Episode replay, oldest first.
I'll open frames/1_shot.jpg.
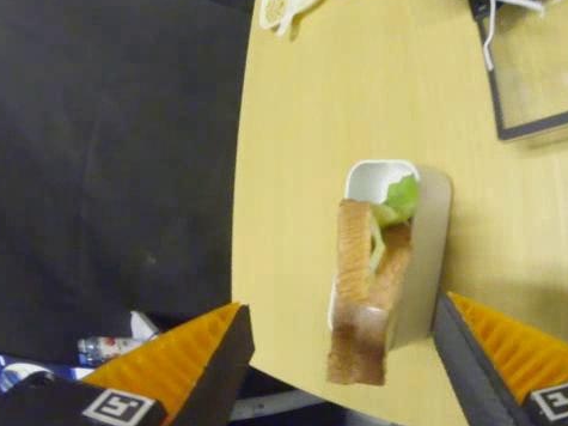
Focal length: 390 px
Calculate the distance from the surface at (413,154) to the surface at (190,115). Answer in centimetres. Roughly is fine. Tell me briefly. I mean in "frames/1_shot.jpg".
Looks like 62 cm.
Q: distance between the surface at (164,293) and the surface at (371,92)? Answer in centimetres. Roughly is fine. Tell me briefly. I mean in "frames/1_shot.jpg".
Just about 68 cm.
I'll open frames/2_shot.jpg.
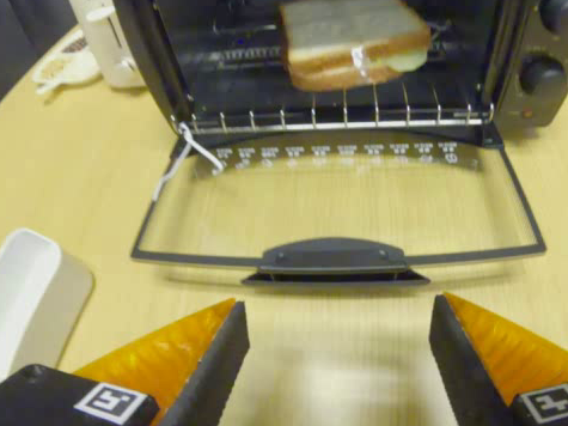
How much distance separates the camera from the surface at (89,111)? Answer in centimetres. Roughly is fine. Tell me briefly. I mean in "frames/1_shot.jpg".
Roughly 68 cm.
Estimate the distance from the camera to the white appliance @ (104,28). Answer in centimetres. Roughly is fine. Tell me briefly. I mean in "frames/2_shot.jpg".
Close to 33 cm.
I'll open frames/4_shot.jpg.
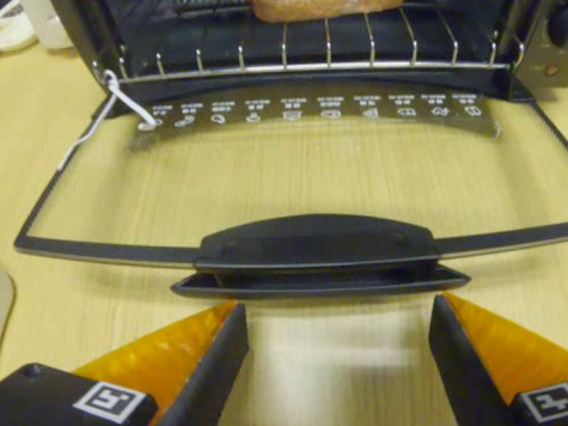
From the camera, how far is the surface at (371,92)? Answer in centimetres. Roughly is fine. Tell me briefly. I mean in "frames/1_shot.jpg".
34 cm from the camera.
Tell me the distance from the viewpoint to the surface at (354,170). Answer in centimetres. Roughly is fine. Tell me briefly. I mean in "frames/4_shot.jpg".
Looks like 21 cm.
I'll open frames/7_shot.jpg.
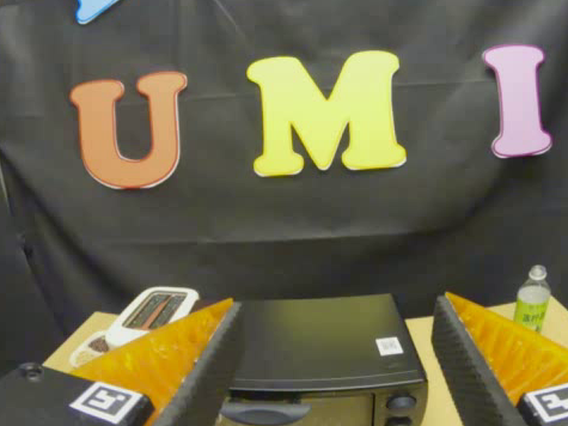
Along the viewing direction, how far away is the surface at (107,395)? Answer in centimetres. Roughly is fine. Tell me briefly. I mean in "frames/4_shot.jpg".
I'd estimate 8 cm.
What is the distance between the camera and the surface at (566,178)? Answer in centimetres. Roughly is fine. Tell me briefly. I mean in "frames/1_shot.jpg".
Maybe 19 cm.
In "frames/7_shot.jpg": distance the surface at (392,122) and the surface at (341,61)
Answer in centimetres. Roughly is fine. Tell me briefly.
Close to 20 cm.
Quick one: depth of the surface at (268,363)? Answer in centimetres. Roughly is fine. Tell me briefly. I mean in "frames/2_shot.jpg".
It's 21 cm away.
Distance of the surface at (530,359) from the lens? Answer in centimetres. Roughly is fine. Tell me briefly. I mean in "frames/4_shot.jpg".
It's roughly 9 cm from the lens.
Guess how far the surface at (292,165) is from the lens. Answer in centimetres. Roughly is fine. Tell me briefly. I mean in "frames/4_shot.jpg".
I'd estimate 21 cm.
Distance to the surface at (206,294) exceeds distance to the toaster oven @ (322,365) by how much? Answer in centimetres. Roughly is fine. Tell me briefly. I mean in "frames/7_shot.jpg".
Roughly 50 cm.
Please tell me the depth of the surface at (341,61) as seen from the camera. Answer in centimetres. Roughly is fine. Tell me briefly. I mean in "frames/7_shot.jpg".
Its depth is about 81 cm.
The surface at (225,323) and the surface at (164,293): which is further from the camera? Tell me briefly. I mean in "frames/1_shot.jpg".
Looks like the surface at (164,293).
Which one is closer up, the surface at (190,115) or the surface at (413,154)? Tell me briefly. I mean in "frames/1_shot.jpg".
Closer: the surface at (413,154)
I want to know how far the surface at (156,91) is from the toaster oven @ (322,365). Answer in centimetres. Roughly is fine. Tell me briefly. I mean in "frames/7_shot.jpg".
Looks like 76 cm.
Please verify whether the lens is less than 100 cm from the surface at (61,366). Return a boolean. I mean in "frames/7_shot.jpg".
true
